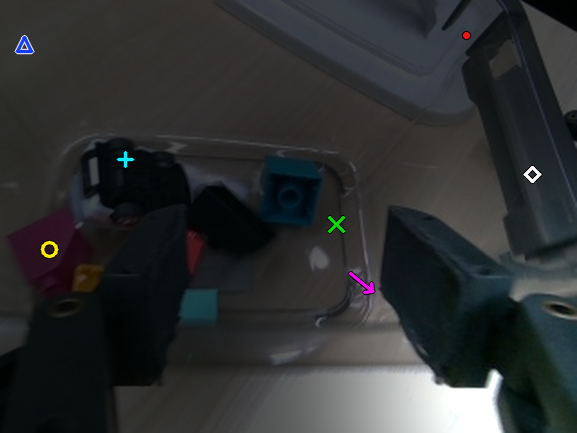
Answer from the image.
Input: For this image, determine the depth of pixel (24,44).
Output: Around 0.26 metres.
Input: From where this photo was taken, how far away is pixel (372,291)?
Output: 0.24 metres.
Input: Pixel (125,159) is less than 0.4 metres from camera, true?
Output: Yep
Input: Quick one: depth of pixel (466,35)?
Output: Pixel (466,35) sits about 0.18 metres away.
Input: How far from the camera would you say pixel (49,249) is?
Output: That's 0.18 metres.
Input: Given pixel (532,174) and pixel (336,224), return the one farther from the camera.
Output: Pixel (336,224) lies farther out.
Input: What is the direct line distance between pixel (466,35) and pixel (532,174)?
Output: Estimated: 0.07 metres.
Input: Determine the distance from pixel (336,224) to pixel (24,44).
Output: Roughly 0.26 metres in a straight line.
